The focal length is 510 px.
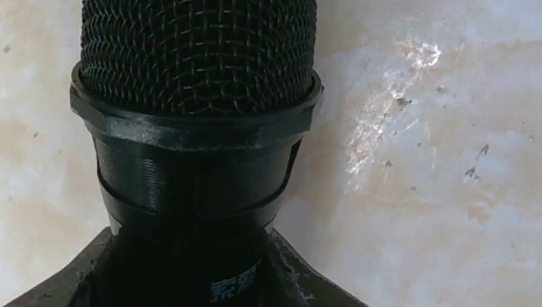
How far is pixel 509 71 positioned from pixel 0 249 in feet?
0.553

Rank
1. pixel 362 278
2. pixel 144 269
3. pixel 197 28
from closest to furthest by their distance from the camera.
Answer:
pixel 197 28 → pixel 144 269 → pixel 362 278

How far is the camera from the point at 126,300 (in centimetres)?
11.0

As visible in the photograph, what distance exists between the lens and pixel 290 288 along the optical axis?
0.318 ft

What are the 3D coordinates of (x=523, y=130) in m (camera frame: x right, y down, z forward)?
(0.068, -0.006, 0.147)

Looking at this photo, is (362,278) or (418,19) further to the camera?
(362,278)

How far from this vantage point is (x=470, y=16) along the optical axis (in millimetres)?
137

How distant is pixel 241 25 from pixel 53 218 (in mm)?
114

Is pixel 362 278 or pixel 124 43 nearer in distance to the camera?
pixel 124 43

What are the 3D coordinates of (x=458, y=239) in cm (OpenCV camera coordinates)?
(5.6, 2.6, 15.9)

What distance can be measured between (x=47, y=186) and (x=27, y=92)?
0.103 ft

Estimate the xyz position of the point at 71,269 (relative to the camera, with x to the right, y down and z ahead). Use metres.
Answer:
(-0.042, 0.025, 0.102)

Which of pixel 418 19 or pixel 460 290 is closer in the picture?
pixel 418 19

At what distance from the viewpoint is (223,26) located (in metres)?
0.081

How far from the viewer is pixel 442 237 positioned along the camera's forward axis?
0.522 ft

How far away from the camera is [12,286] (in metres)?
0.172

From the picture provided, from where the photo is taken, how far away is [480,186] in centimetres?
15.3

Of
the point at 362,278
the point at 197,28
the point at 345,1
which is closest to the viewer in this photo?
the point at 197,28

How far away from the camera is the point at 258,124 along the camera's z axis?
0.281 feet

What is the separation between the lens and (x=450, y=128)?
5.81 inches

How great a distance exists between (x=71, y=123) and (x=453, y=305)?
0.437 ft

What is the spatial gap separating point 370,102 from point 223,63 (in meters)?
0.073

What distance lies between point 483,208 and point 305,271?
0.073 meters
